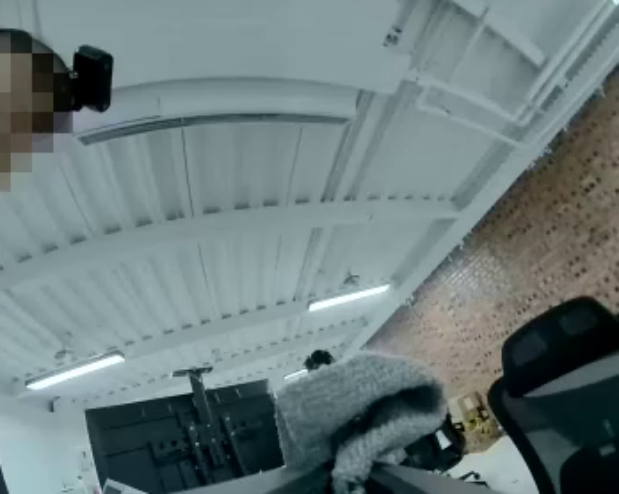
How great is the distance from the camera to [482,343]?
2.640 m

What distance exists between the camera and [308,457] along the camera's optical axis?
0.080 m

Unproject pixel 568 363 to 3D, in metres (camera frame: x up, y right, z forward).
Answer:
(-0.246, 0.636, 0.436)

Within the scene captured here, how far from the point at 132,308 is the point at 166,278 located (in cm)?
54.9

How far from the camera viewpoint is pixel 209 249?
2.313 metres

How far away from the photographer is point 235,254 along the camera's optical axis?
248.9cm

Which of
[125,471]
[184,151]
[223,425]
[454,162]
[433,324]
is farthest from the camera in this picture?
[433,324]

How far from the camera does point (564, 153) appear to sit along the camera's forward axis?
1809 millimetres

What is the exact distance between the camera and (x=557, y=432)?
1.278 ft

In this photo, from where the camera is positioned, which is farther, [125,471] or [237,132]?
[237,132]

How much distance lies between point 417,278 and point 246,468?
126.89 inches

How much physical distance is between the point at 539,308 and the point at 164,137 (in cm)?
331.2

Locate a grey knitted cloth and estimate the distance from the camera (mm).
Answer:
(358,404), 85 mm

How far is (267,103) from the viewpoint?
4.340 ft

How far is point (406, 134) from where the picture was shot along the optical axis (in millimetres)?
2107

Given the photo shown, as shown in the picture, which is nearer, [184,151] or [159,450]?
[159,450]

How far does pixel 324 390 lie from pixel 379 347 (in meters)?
5.173

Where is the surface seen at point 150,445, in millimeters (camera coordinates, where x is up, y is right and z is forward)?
(-910, -847, 1032)
